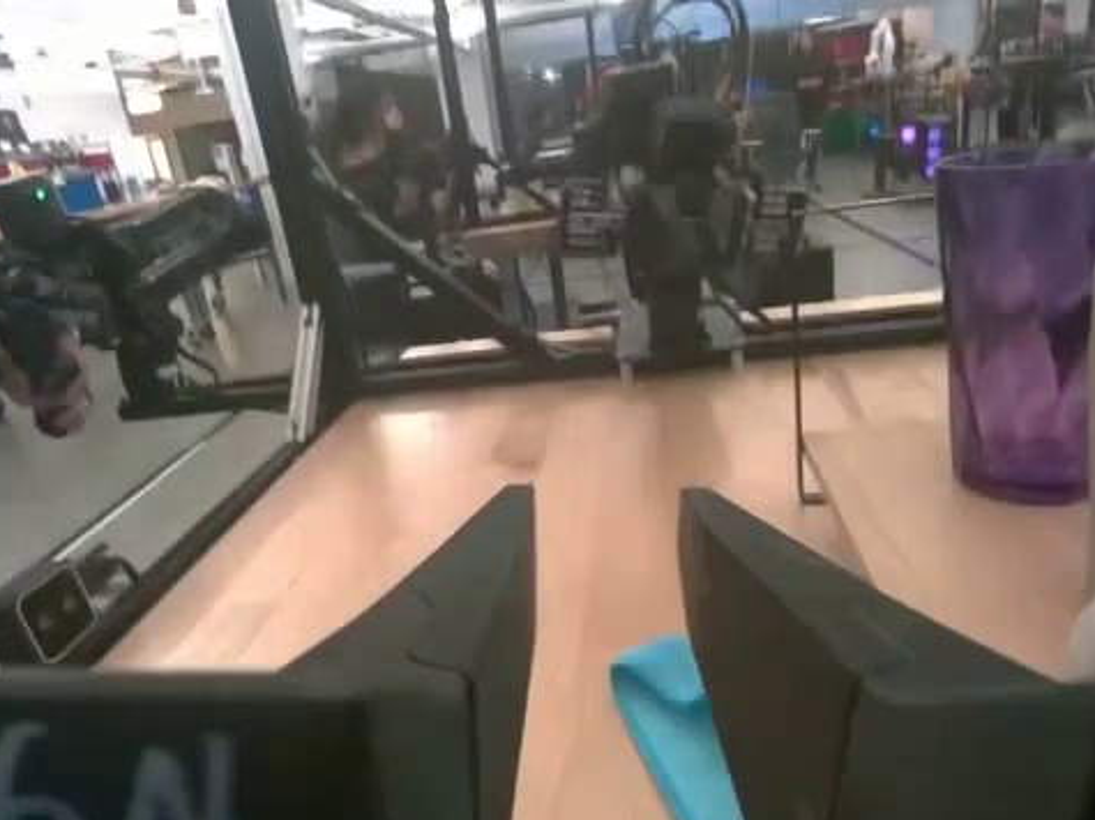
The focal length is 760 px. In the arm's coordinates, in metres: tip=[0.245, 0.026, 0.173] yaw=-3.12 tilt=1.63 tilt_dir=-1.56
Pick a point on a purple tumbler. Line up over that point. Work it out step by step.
Purple tumbler: pixel (1047, 206)
Going straight down, the gripper lands: below the image
Gap right in the image ≈ 0.202 m
Gap up in the image ≈ 0.210 m
Image right, in the arm's axes = (cos(yaw), sin(yaw)) = (cos(-3.12), sin(-3.12)) = (-1.000, -0.022)
Image up, in the arm's axes = (-sin(yaw), cos(yaw)) = (0.022, -1.000)
Move = gap right · image right + gap up · image up = 0.202 · (-1.000, -0.022) + 0.210 · (0.022, -1.000) = (-0.197, -0.214) m
New position = tip + move = (0.245, 0.026) + (-0.197, -0.214) = (0.048, -0.188) m
Distance to move = √((-0.197)² + (-0.214)²) = 0.291 m
Lined up before moving (within 0.02 m)? 0.291 ≥ 0.02, so no
